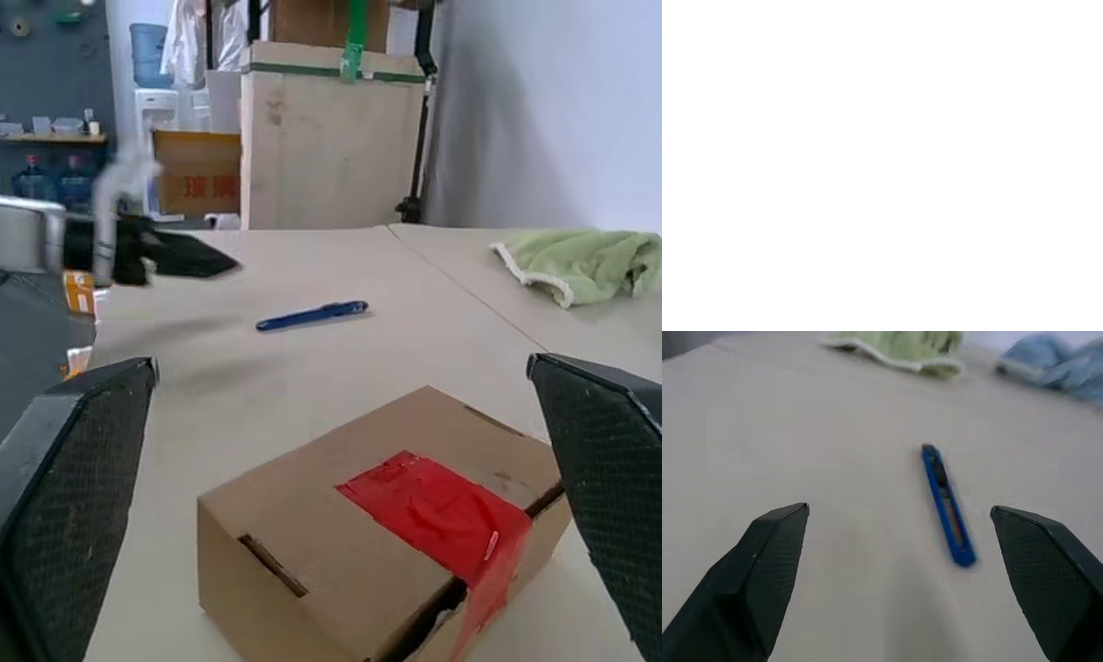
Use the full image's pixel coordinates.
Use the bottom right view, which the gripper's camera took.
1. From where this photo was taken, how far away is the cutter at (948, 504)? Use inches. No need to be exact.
8 in
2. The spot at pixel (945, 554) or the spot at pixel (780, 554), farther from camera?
The spot at pixel (945, 554)
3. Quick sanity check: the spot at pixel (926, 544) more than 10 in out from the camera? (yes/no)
No
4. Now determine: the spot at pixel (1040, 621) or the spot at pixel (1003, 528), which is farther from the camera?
The spot at pixel (1003, 528)
